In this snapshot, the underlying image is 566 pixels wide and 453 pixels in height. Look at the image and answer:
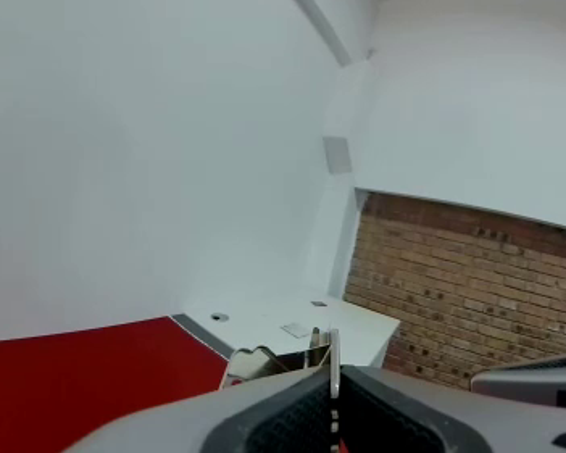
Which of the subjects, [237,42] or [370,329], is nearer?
[237,42]

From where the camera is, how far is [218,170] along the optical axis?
86.8 cm

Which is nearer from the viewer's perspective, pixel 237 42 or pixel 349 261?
pixel 237 42

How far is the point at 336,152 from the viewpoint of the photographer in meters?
1.36

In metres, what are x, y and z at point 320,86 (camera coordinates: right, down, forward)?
(0.174, -0.760, 1.222)

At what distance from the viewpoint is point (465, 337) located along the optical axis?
1056 mm

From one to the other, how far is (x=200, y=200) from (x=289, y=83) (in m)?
0.67

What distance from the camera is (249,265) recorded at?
1.07 m

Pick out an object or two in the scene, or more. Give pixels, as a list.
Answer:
- clip (334, 363)

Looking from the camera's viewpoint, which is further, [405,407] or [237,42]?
[237,42]

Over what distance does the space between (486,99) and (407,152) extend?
580 mm

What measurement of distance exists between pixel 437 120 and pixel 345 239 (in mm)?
907

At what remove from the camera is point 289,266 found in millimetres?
1308

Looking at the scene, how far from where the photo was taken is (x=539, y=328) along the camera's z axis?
0.81 metres

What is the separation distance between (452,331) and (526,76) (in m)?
1.61

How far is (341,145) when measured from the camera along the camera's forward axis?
51.71 inches

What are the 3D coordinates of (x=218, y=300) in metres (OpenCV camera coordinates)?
(-0.264, 0.292, 0.958)

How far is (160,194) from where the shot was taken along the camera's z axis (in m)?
0.72
